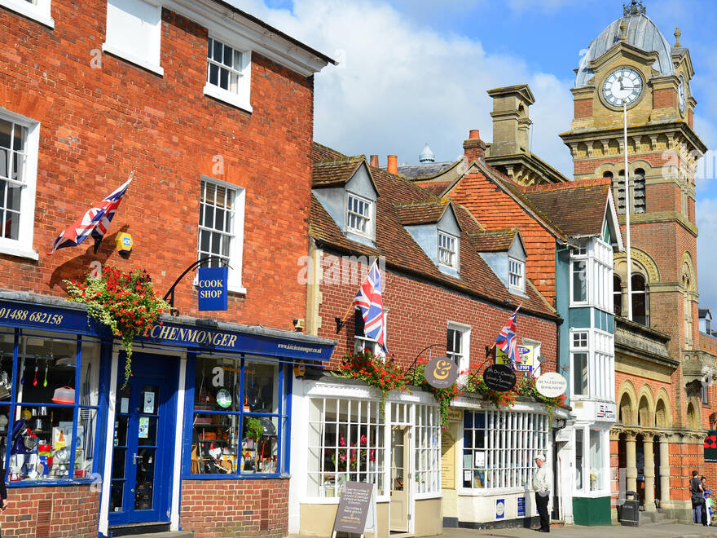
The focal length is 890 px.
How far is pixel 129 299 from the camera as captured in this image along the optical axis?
1287 cm

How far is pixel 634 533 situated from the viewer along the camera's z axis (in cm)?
2480

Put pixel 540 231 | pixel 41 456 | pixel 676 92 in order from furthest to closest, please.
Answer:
pixel 676 92 > pixel 540 231 > pixel 41 456

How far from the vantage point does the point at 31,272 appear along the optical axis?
12.3 metres

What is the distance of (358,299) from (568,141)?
3274cm

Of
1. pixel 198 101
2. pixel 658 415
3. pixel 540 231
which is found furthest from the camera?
pixel 658 415

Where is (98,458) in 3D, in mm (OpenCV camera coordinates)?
(-3939, 2874, 13341)

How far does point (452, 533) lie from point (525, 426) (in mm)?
5350

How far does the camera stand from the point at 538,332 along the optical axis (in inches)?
1052

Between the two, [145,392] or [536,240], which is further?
[536,240]

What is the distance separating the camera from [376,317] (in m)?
17.4

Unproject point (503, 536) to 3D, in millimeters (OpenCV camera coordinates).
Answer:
(3292, 6057, 19985)

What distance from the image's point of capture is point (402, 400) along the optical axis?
18.9 m

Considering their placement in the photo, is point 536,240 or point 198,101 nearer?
point 198,101

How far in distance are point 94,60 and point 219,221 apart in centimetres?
354

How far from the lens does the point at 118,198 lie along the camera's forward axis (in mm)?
12792

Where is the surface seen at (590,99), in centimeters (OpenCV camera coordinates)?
(1211, -886, 4729)

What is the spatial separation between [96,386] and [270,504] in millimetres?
4200

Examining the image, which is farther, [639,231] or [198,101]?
[639,231]

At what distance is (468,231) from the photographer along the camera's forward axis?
27258 millimetres

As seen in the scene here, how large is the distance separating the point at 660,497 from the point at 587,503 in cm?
1186

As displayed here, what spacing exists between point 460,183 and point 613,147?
1886 centimetres

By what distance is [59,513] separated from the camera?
40.4ft
